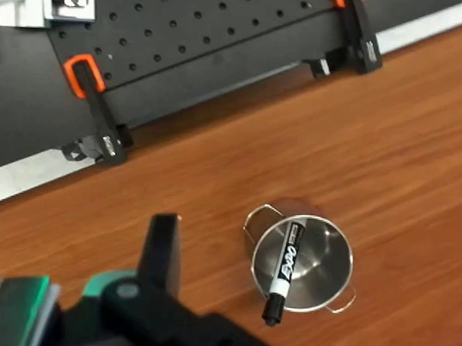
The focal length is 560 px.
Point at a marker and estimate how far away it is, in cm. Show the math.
Position in the image: (297, 226)
Edges: (269, 326), (297, 220)
Size in pixels = √((297 − 269)² + (326 − 220)²) = 110 px
Physical size ≈ 10.5 cm
Distance = focal length × physical size ÷ size in pixels = 560 × 10.5 ÷ 110 = 53.5 cm
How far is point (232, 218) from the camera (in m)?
0.573
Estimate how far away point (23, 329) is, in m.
0.099
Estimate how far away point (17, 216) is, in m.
0.546
